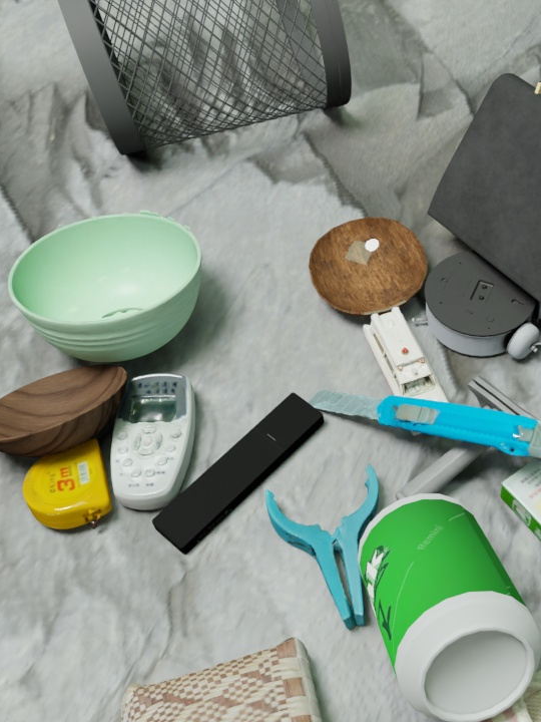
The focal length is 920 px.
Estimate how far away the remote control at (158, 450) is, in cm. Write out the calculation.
Edges: (165, 373), (140, 510)
Physical span across the view ≈ 10.8 cm
Apparent span = √((165 − 140)² + (510 − 373)²) = 139 px
Depth = focal length × physical span / apparent span = 920 × 10.8 / 139 = 71.5 cm
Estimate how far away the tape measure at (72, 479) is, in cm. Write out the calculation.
Edges: (24, 498), (107, 478)
Physical span across the view ≈ 6.4 cm
Apparent span = √((107 − 24)² + (498 − 478)²) = 85 px
Depth = focal length × physical span / apparent span = 920 × 6.4 / 85 = 69.3 cm
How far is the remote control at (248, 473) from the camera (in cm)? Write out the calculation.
Edges: (166, 539), (310, 405)
Physical span across the view ≈ 15.1 cm
Apparent span = √((310 − 166)² + (539 − 405)²) = 197 px
Depth = focal length × physical span / apparent span = 920 × 15.1 / 197 = 70.5 cm
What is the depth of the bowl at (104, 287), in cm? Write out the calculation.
Edges: (8, 287), (199, 287)
Physical span across the view ≈ 15.8 cm
Apparent span = 199 − 8 = 191 px
Depth = focal length × physical span / apparent span = 920 × 15.8 / 191 = 76.1 cm
